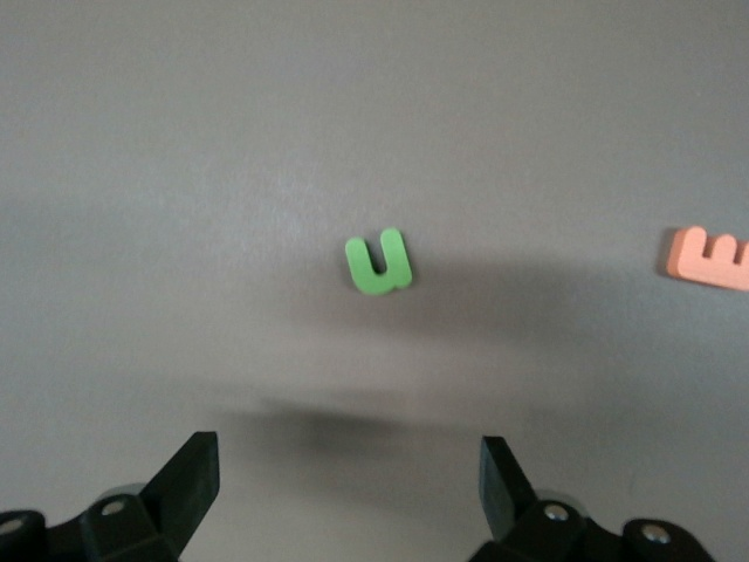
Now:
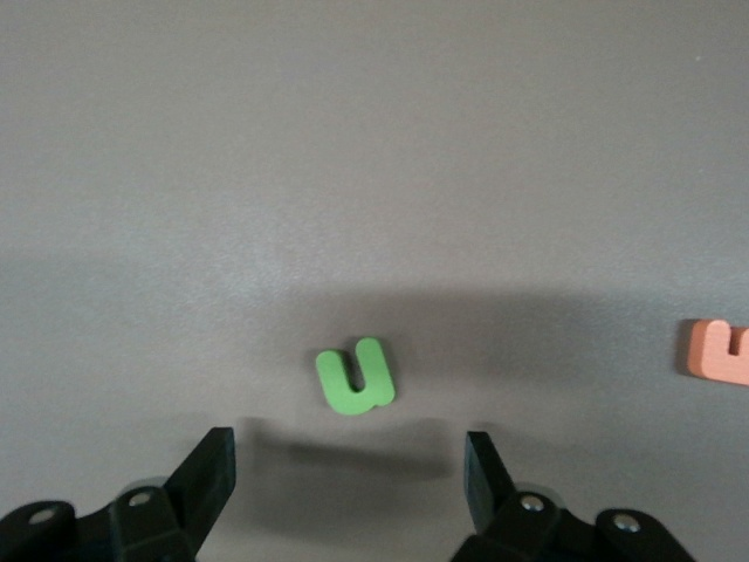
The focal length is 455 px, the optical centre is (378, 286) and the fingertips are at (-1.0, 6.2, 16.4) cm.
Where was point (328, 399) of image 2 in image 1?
[354, 280]
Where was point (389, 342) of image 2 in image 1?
[408, 235]
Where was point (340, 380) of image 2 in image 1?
[365, 263]
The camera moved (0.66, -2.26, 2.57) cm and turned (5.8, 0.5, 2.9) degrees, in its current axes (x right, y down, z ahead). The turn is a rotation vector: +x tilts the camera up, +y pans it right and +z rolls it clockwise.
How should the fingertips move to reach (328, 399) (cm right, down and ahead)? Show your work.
Same point in image 1: (354, 280)
Lens distortion: small
Without the rotation = (354, 280) rotated by (-5.8, -0.5, -2.9) degrees = (351, 327)
Parallax in y = 327 - 399 = -72 px
Pixels from centre = 327 - 286 = 41 px
Depth = (focal length * move down - pixels from centre * move ahead) / parallax = (455 * (-2.26) - 41 * 2.57) / (-72) = (-1028.3 - 105.37) / (-72) = -1133.67 / (-72) = 15.7 cm
Right of the camera = (x - centre x) * depth / focal length = (328 - 378) * 15.7 / 455 = -1.7 cm
Down from the camera = (y - centre y) * depth / focal length = (399 - 286) * 15.7 / 455 = 3.9 cm
From the fingertips = (right, down, depth) - fingertips = (-1.7, 3.9, 15.7) - (-1.0, 6.2, 16.4) = (-0.7, -2.3, -0.7) cm
Is that point where the fingertips would close? no
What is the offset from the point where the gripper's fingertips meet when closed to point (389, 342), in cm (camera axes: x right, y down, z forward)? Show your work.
Same point in image 1: (408, 235)
Lens distortion: small
Without the rotation = (408, 235) rotated by (-5.8, -0.5, -2.9) degrees = (402, 280)
Parallax in y = 280 - 342 = -62 px
Pixels from centre = 280 - 286 = -6 px
Depth = (focal length * move down - pixels from centre * move ahead) / parallax = (455 * (-2.26) - (-6) * 2.57) / (-62) = (-1028.3 - (-15.42)) / (-62) = -1012.88 / (-62) = 16.3 cm
Right of the camera = (x - centre x) * depth / focal length = (389 - 378) * 16.3 / 455 = 0.4 cm
Down from the camera = (y - centre y) * depth / focal length = (342 - 286) * 16.3 / 455 = 2.0 cm
From the fingertips = (right, down, depth) - fingertips = (0.4, 2.0, 16.3) - (-1.0, 6.2, 16.4) = (1.4, -4.2, -0.1) cm
Is that point where the fingertips would close? no
